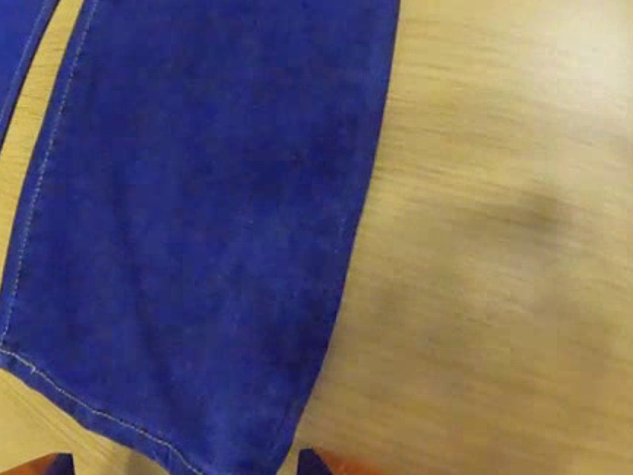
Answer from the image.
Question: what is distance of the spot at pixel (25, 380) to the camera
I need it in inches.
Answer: It's 7.6 in away.

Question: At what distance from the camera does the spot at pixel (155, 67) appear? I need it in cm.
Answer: Somewhere near 18.3 cm.

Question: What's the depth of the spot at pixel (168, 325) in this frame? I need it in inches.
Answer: That's 6.6 in.

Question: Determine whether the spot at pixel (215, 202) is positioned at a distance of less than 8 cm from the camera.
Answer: nope

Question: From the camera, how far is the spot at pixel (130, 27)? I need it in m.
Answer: 0.190 m or so.

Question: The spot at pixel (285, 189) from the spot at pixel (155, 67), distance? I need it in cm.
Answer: Around 9.1 cm, point to point.

